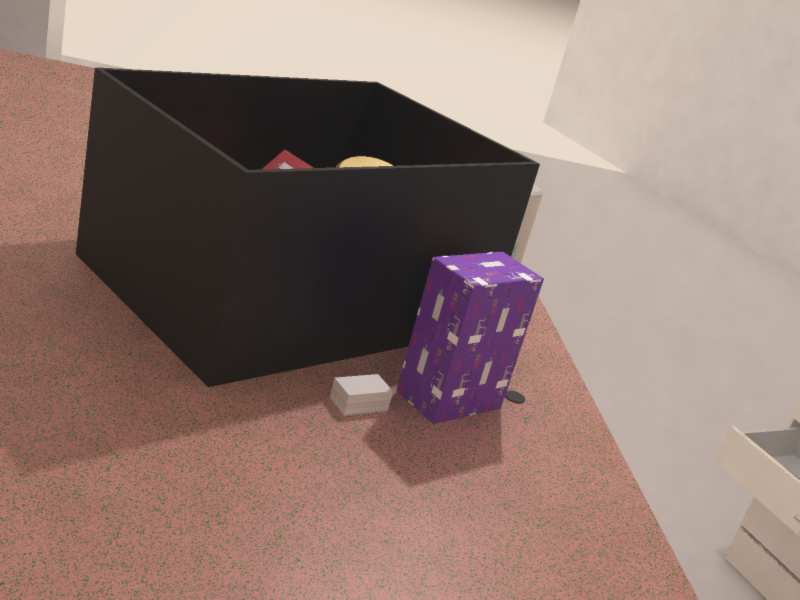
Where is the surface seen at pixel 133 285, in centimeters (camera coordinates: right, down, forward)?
(-28.1, -1.5, 99.9)

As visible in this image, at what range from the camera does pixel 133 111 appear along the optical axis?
95.5cm

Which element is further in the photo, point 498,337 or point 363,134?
point 363,134

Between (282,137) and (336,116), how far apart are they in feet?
0.281

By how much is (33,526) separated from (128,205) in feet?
1.304

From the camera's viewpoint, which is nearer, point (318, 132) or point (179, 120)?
point (179, 120)

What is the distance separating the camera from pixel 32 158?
4.363 feet

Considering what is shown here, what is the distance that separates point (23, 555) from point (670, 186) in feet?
17.671

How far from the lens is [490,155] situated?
1133 mm

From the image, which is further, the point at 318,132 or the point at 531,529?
the point at 318,132

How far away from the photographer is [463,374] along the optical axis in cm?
93.8

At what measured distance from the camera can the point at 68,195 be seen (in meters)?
1.243

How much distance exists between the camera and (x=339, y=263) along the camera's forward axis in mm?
948

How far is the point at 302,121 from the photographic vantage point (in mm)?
1214

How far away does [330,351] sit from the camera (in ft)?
3.287

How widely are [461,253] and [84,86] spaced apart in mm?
953

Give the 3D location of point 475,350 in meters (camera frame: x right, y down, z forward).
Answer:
(0.074, 0.050, 0.931)

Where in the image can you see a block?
[361, 394]
